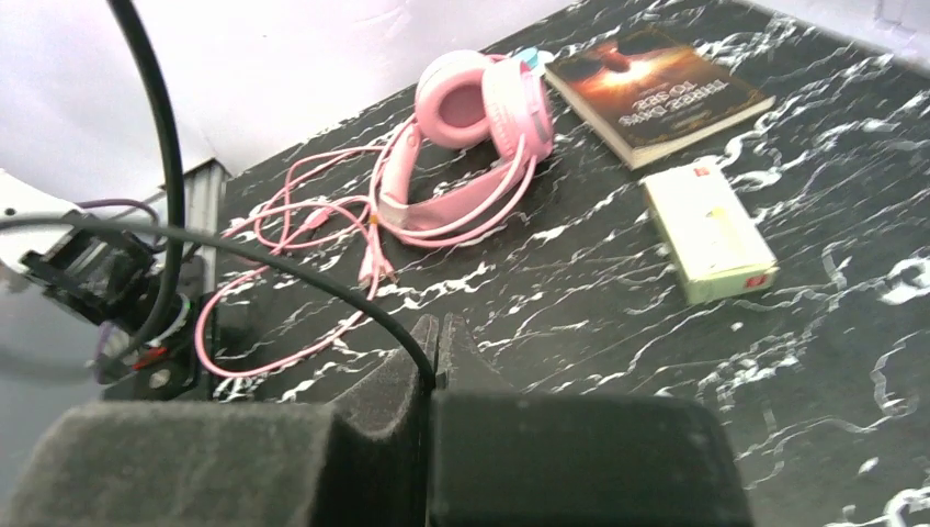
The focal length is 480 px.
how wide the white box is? 0.06m
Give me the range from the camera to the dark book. 0.48m
